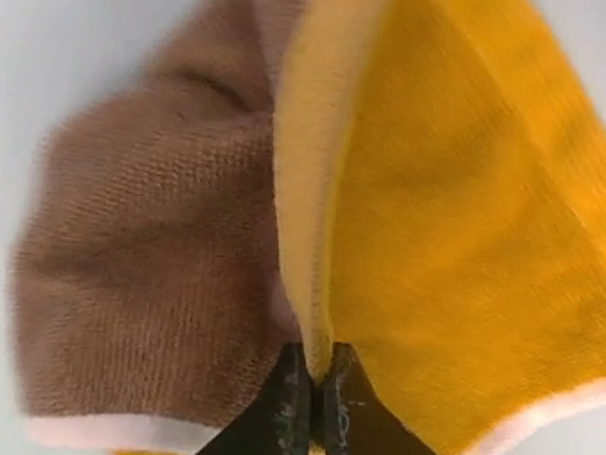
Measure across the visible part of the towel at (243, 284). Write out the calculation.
Actual span ≈ 13.5 cm
Edges: (25, 402), (589, 99)
Apparent span = √((589 - 25)² + (402 - 99)²) = 640 px
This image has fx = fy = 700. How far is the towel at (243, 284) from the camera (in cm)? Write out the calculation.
Depth = focal length · actual span / apparent span = 700 · 13.5 / 640 = 14.8 cm
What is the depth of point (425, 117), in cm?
15.8
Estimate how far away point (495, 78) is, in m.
0.150
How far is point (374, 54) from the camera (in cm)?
15.2
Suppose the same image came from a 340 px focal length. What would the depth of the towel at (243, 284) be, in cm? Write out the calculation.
Depth = focal length · actual span / apparent span = 340 · 13.5 / 640 = 7.2 cm
